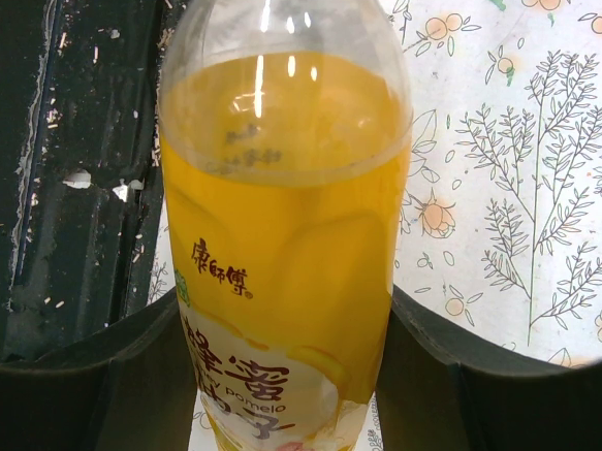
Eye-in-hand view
Point (131, 34) and point (569, 320): which one is nearer to the camera? -> Point (569, 320)
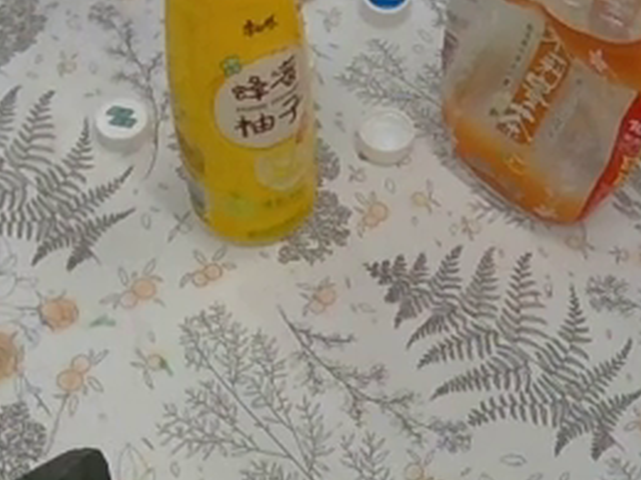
Point (141, 215) and point (240, 109): which one is nearer to the camera? -> Point (240, 109)
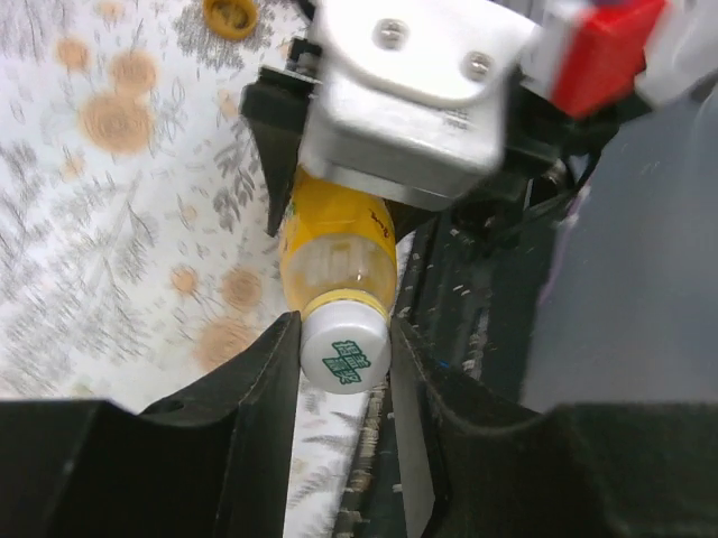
Point (623, 185) and point (55, 133): which one is nearer to the camera? -> Point (55, 133)
